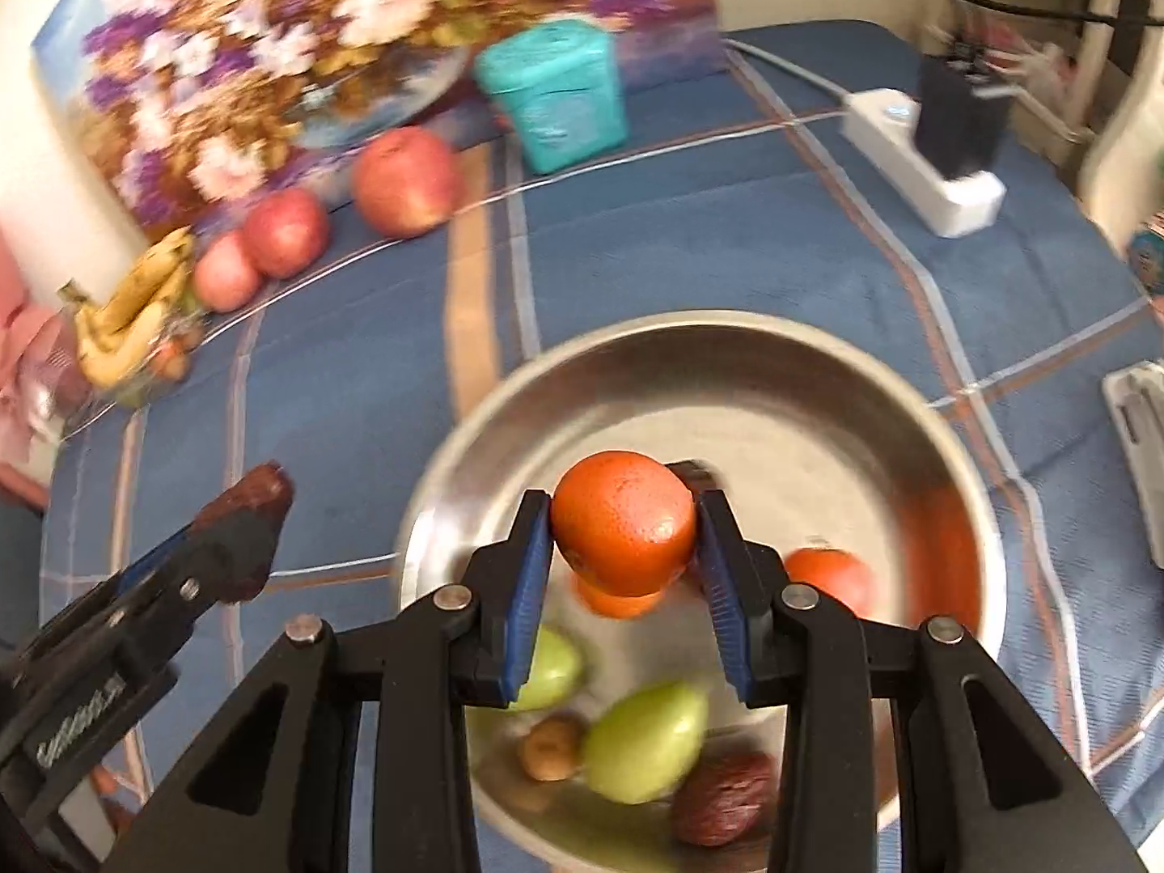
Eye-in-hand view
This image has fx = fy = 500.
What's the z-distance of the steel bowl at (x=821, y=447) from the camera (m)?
The depth is 0.198 metres.
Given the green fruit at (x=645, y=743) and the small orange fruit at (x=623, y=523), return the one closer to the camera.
It's the small orange fruit.
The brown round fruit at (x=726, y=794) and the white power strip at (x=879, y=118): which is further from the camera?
The white power strip is deeper.
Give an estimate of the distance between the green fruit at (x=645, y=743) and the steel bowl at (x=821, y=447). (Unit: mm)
Straight line: 136 millimetres.
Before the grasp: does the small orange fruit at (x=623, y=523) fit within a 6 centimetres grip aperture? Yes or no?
yes
